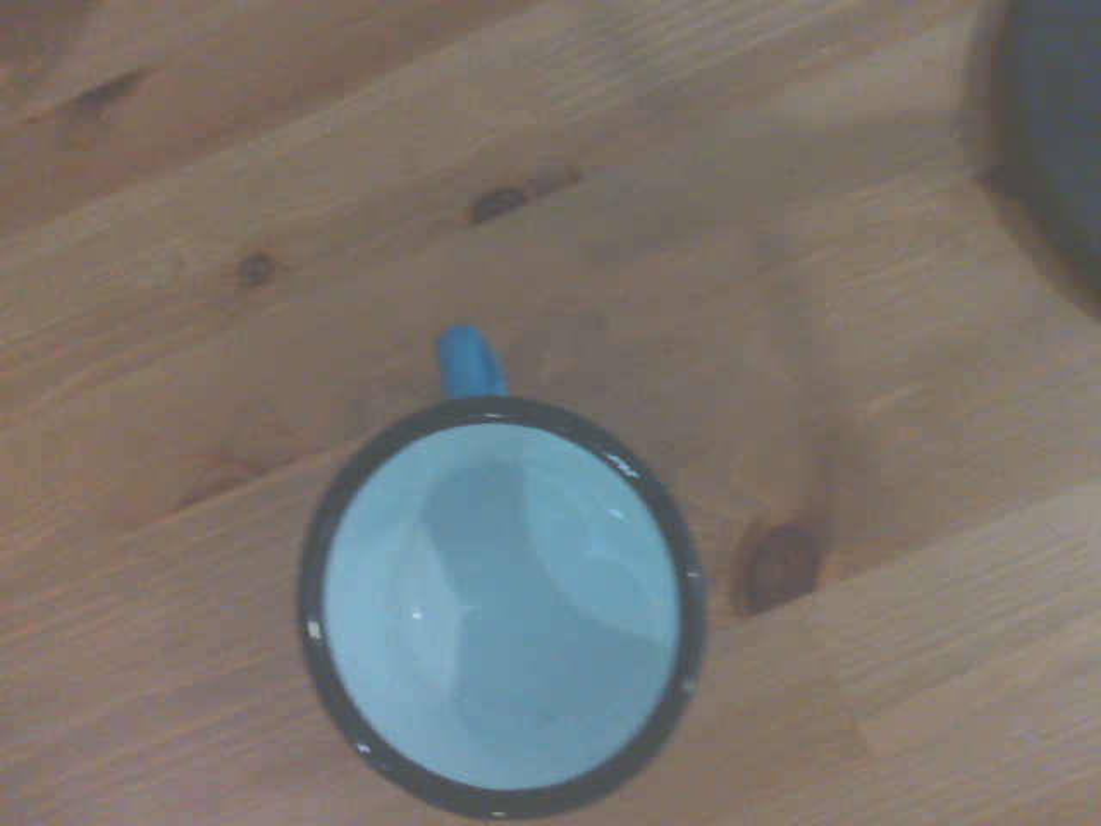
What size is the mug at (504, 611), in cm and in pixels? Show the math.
Real span ≈ 9.2 cm
Edge pixels: (334, 481), (668, 736)
Apparent span = √((668 − 334)² + (736 − 481)²) = 420 px
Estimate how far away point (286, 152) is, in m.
0.333
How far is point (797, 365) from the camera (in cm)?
30.7
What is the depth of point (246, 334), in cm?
32.6
